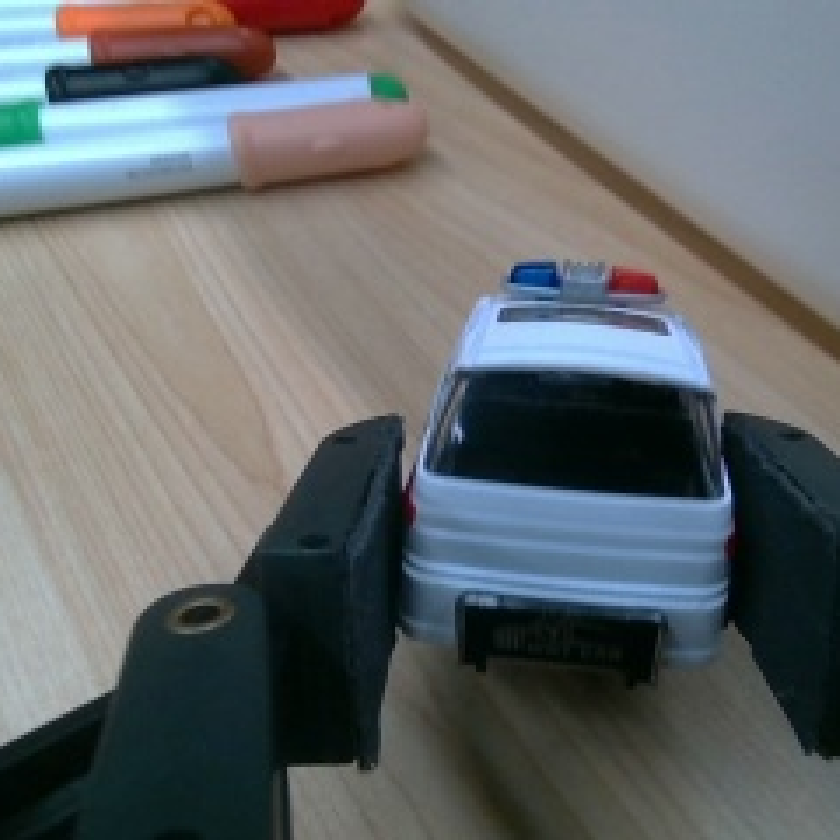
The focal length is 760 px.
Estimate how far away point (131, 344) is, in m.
0.158
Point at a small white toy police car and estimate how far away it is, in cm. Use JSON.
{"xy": [568, 495], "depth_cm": 8.1}
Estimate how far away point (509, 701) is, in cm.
11.5
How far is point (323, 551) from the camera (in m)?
0.069
